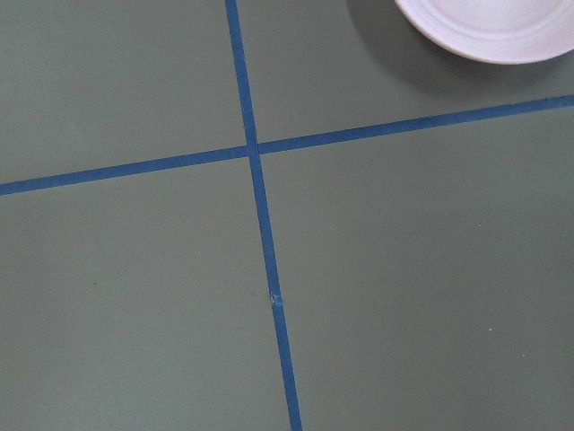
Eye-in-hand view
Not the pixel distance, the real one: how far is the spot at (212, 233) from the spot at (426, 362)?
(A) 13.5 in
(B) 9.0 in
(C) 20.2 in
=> B
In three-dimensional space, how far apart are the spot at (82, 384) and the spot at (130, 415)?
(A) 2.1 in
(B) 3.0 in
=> A
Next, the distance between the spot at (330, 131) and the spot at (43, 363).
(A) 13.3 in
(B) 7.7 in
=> A
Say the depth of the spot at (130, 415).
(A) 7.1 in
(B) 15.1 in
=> B
